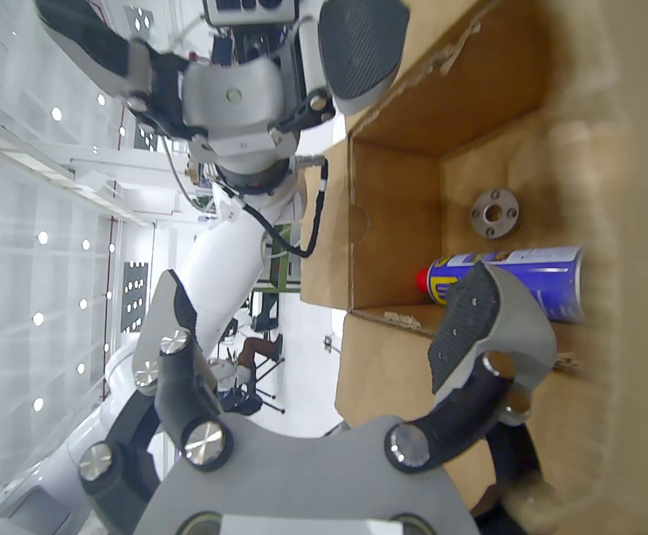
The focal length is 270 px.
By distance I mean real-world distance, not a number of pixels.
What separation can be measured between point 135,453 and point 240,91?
0.168 metres

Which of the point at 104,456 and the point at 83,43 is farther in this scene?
the point at 83,43

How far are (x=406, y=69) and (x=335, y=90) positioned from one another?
0.539 feet

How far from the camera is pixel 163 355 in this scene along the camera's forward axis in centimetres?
8.0

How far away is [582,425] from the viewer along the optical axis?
0.116 m

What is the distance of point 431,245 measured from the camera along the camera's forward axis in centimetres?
38.8

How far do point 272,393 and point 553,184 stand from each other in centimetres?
387.0

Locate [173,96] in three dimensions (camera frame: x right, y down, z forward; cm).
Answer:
(-8.2, -9.2, 13.7)

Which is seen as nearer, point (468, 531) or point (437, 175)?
point (468, 531)

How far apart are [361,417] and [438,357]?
0.223m

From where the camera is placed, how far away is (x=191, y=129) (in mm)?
145

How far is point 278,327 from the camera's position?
3674 mm

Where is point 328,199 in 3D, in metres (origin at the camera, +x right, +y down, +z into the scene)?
(0.004, -0.099, 0.399)

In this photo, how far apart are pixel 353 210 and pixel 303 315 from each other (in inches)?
101.99

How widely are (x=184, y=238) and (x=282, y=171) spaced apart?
675.4 cm

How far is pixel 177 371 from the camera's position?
0.248ft

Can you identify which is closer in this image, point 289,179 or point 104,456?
point 104,456

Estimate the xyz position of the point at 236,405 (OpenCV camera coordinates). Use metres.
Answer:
(-1.061, 1.654, 3.207)

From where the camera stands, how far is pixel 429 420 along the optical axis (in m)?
0.063

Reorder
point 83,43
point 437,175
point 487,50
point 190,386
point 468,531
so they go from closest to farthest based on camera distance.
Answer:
point 468,531
point 190,386
point 83,43
point 487,50
point 437,175

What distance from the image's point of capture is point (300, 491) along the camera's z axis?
52 millimetres

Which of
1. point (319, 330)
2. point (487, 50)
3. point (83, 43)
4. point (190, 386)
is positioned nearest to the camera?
point (190, 386)

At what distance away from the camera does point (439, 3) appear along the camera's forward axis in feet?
0.619
